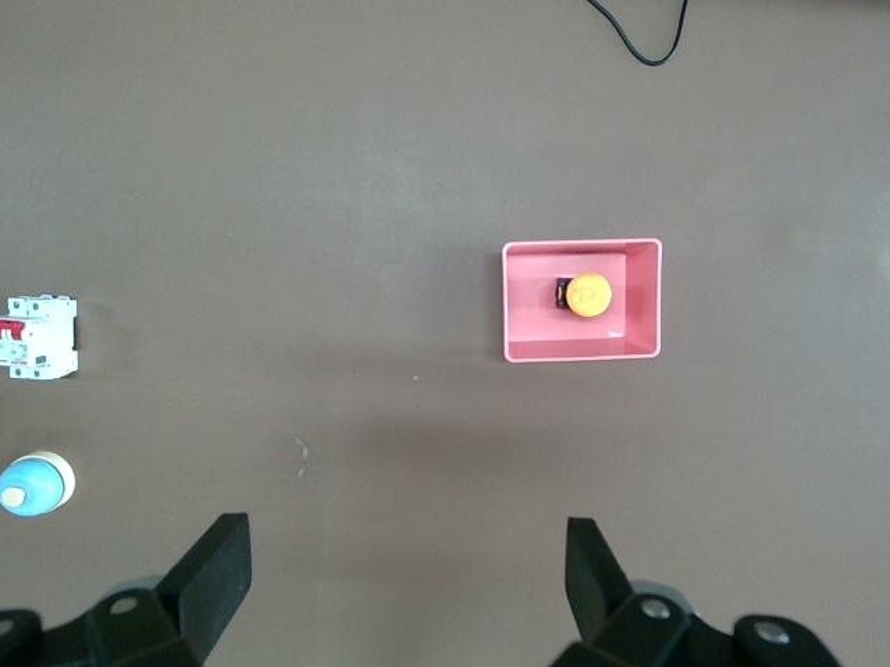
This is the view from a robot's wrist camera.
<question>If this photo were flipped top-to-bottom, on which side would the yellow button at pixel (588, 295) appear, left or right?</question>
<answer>Right.</answer>
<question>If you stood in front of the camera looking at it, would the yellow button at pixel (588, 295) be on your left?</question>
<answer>Yes.</answer>
